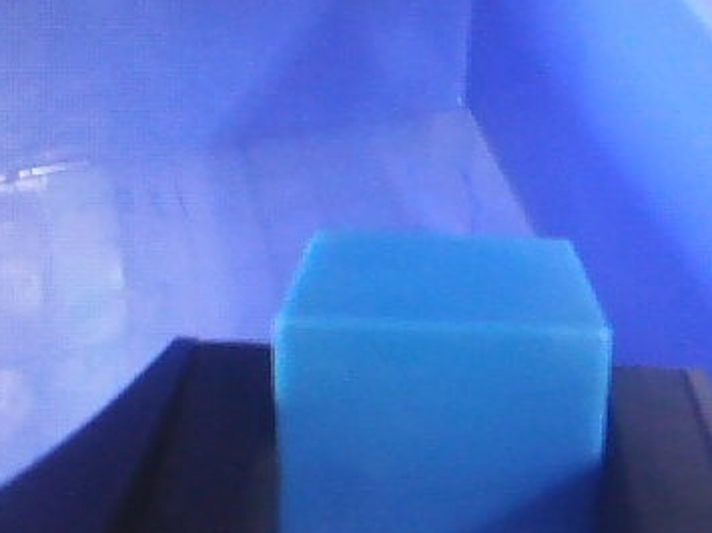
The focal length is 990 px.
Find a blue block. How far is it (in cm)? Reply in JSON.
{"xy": [442, 363], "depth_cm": 9.5}
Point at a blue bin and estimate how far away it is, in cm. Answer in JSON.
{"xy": [103, 73], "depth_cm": 45.6}
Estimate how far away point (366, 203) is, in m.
0.472
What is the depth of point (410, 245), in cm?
11.1
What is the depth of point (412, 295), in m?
0.100
